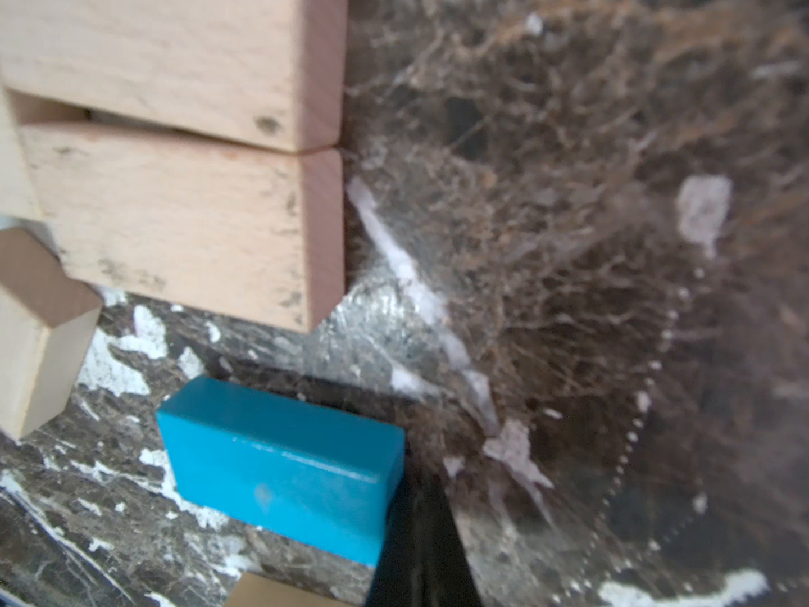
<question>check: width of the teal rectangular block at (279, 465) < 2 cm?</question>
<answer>no</answer>
